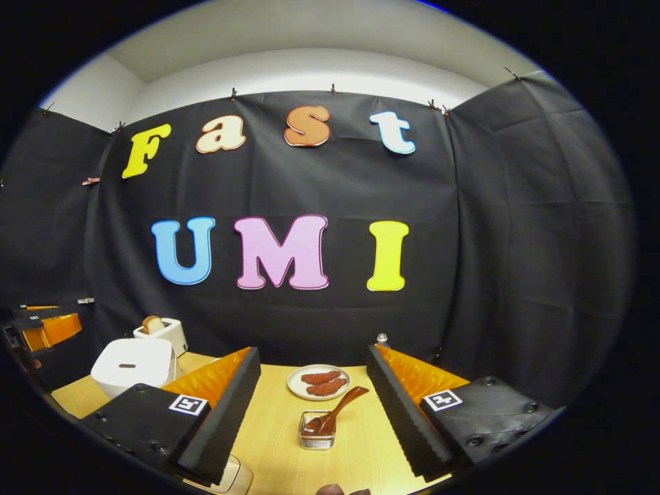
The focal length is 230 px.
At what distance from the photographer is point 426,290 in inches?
33.31

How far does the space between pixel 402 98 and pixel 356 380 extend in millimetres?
1509

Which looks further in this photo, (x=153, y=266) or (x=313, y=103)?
(x=313, y=103)

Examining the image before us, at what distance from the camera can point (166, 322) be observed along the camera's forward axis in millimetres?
651

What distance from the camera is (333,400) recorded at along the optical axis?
1.588ft

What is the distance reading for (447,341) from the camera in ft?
2.74

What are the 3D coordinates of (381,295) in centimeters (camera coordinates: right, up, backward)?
(20.2, -20.9, -82.6)

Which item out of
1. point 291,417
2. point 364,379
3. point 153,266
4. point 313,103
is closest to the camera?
point 291,417

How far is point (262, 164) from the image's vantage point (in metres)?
0.79

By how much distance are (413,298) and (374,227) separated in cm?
36.5

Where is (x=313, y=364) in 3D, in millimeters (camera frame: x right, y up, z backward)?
(-60, -548, -796)

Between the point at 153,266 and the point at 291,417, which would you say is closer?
the point at 291,417

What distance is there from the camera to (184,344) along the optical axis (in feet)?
2.24

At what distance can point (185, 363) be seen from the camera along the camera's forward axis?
0.59 meters

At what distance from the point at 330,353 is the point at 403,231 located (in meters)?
0.63

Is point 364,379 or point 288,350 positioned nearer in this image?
point 364,379

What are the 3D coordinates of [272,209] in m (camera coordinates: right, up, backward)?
(-0.212, 0.163, -0.792)

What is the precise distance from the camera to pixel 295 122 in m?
0.81

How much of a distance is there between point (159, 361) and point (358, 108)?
1.33m

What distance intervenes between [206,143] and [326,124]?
54.0 centimetres

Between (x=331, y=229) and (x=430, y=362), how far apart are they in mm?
852

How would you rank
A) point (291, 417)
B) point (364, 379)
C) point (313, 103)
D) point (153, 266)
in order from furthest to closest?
point (313, 103) > point (153, 266) > point (364, 379) > point (291, 417)

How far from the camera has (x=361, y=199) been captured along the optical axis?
2.719 ft
